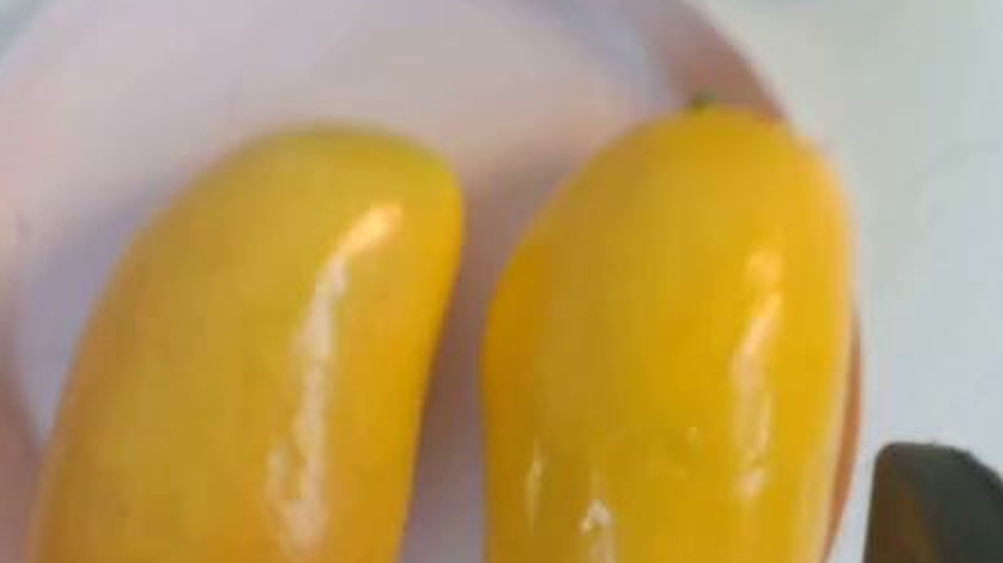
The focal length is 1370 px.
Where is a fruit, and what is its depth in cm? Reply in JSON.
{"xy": [228, 484], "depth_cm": 23.4}
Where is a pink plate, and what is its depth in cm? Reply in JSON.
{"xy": [459, 19], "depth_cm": 27.2}
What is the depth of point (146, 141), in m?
0.281
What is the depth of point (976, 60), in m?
0.266
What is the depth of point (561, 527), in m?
0.207
